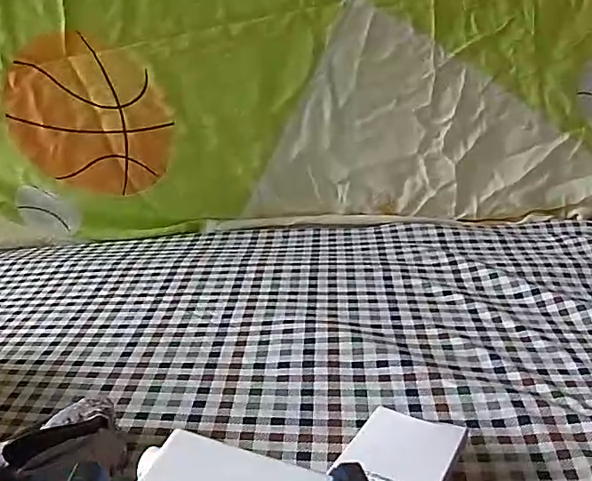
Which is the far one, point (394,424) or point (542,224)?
That would be point (542,224).

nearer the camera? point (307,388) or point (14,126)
The closer one is point (307,388).

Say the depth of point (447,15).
17.3 inches.

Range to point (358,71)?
Maybe 17.9 inches.

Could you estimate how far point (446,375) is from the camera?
Close to 10.8 inches.

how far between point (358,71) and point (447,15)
3.8 inches or so.

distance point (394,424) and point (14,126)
roughly 16.3 inches

